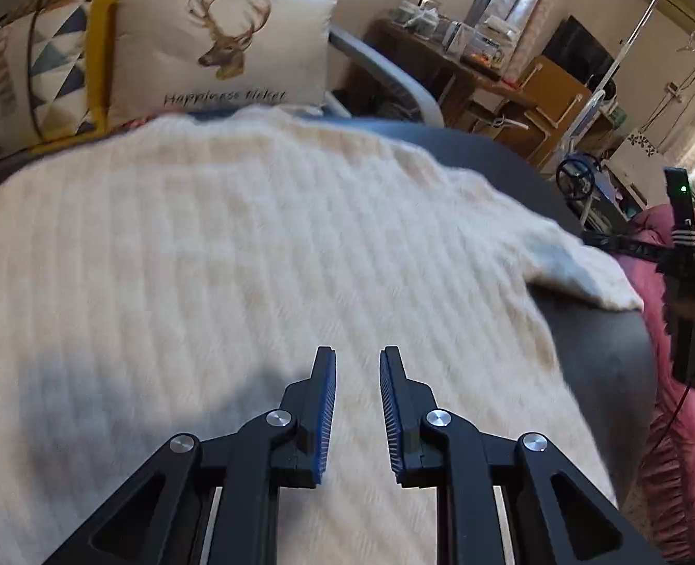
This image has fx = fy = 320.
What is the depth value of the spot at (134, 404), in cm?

11.6 cm.

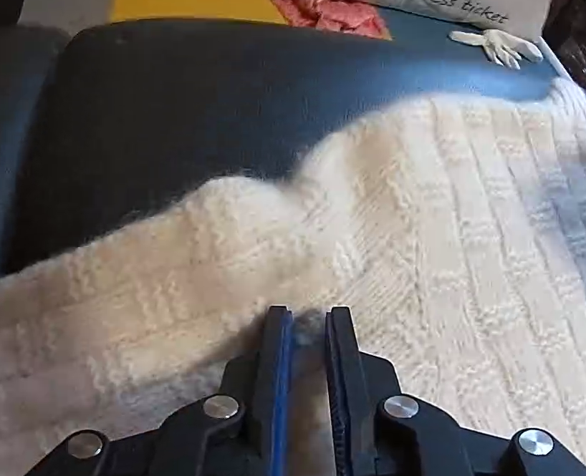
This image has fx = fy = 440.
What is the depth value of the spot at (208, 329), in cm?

12.0 cm.

